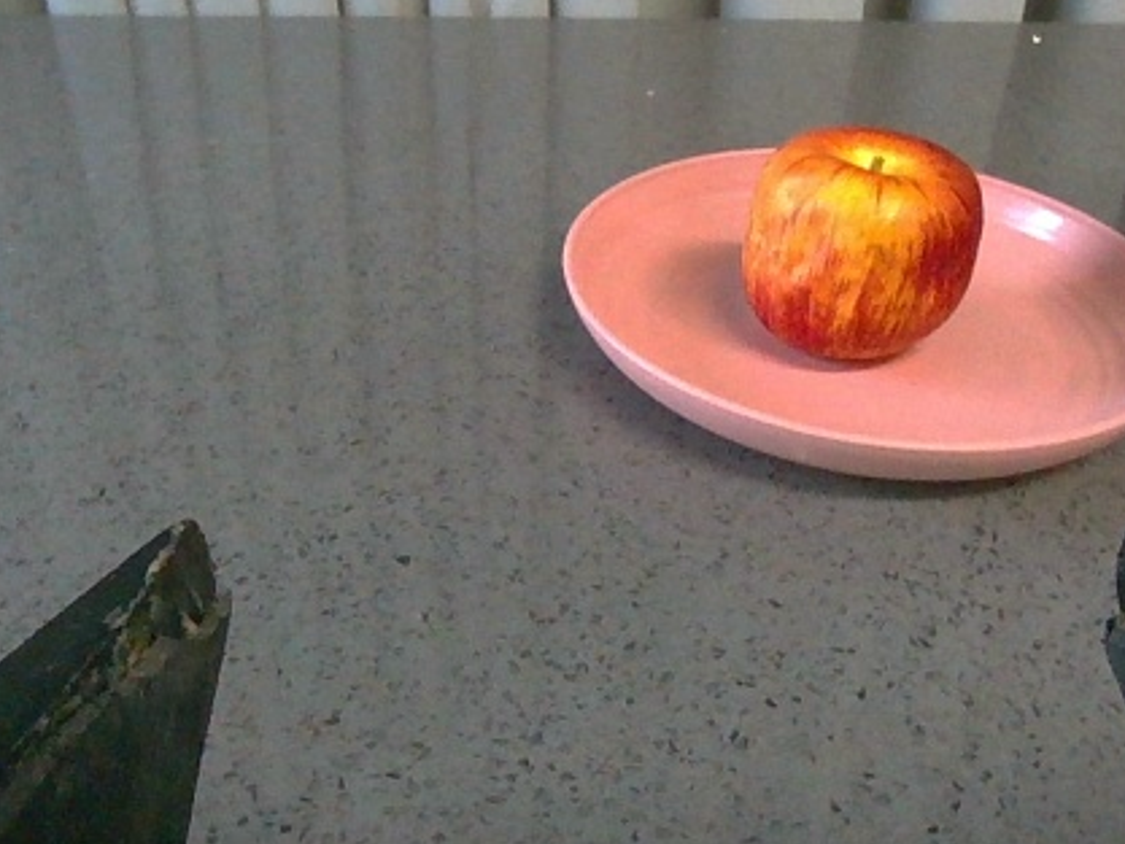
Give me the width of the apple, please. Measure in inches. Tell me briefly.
About 2.6 in.

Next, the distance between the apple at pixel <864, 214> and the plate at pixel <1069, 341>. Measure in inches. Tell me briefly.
3.9 in

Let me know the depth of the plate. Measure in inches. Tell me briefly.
13.6 in from the camera.

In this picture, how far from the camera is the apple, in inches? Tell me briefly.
11.8 in.

